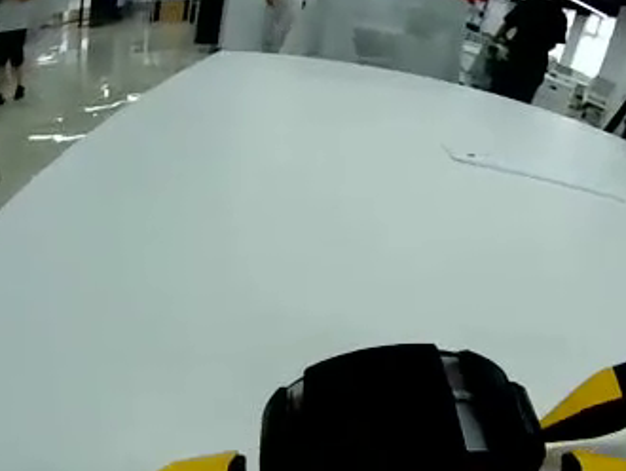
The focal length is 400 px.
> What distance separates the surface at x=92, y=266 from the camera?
I'd say 24.0 cm.
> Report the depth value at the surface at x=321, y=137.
It's roughly 46.8 cm from the lens.
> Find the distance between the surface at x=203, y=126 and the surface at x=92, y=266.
The distance is about 26.5 cm.
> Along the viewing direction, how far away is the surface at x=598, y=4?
414.3 cm from the camera.
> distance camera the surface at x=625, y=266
Somewhere near 31.3 cm.
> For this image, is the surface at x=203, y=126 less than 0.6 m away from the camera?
yes
